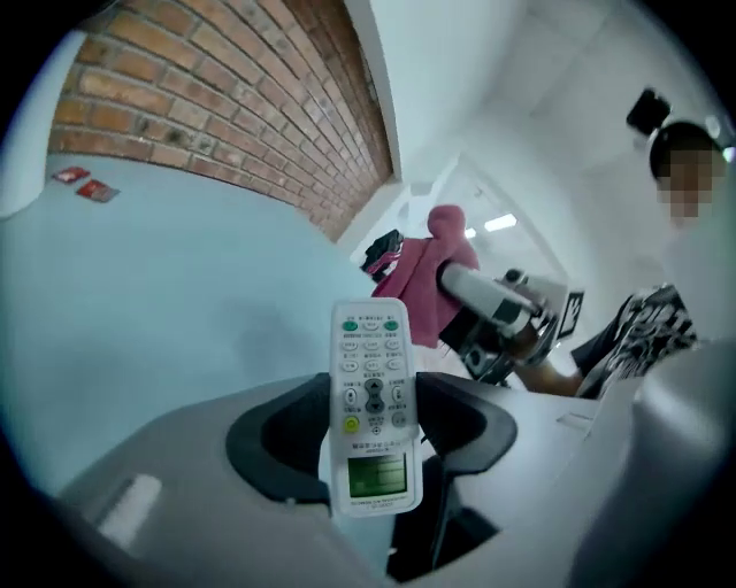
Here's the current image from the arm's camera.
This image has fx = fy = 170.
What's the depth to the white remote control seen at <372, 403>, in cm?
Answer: 7.8 cm
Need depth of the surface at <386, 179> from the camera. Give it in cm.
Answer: 142.9 cm
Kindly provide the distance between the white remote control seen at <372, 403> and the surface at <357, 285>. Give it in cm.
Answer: 51.7 cm
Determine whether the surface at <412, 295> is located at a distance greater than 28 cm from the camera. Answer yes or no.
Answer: no
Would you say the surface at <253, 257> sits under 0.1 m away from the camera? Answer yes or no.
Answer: no
